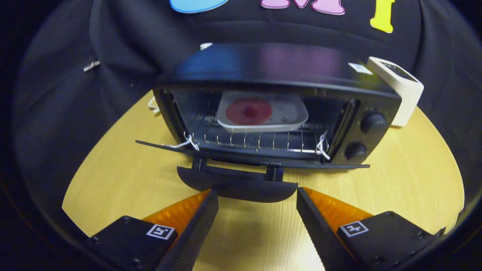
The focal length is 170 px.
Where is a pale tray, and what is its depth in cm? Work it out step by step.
Location: (292, 111)
Edge pixels: (216, 112), (307, 112)
Apparent size = 307 - 216 = 91 px
Real size ≈ 15.7 cm
Depth = focal length · real size / apparent size = 170 · 15.7 / 91 = 29.3 cm
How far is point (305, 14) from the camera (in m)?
0.559
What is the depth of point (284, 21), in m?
0.588
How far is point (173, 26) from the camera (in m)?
0.578
